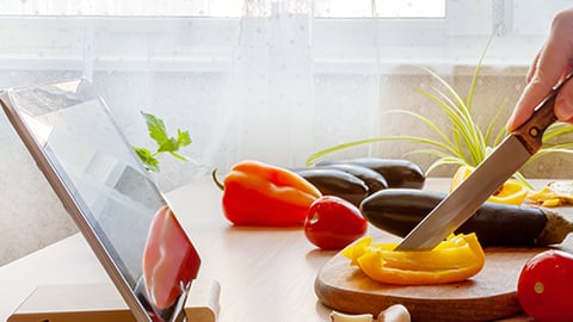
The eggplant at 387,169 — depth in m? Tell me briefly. Looks like 1.79 metres.
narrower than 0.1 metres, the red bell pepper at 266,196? yes
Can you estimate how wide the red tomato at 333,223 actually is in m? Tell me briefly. 0.06 metres
